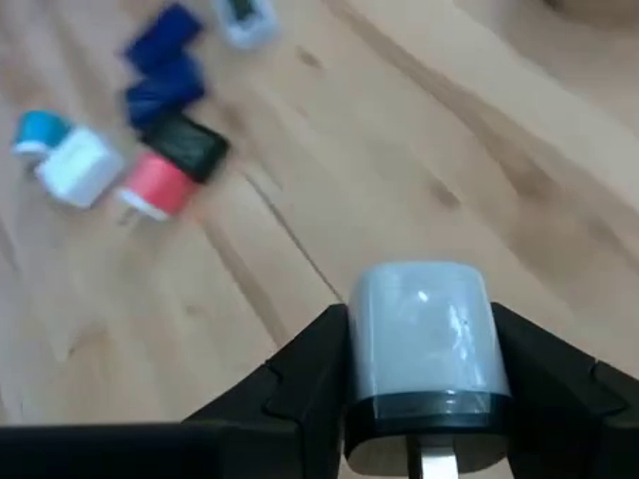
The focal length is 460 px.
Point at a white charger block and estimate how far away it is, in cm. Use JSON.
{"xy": [81, 168], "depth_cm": 31.0}
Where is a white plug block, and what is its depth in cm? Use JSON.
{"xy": [250, 27], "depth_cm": 31.7}
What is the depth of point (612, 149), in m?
0.241
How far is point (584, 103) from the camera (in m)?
0.252
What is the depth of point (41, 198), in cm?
35.2
